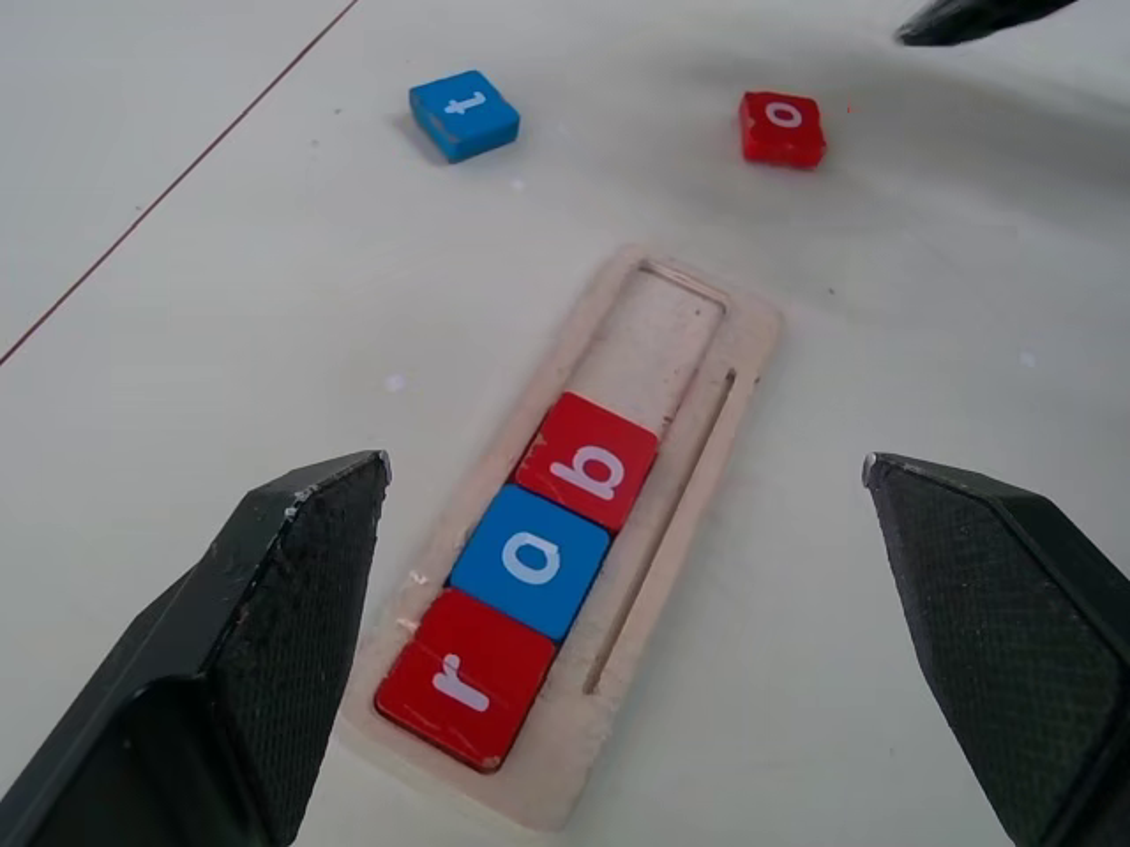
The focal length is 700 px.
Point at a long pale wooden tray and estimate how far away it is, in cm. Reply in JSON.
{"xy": [662, 382], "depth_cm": 20.8}
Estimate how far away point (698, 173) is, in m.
0.252
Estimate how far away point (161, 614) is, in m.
0.062
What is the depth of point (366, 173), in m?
0.234
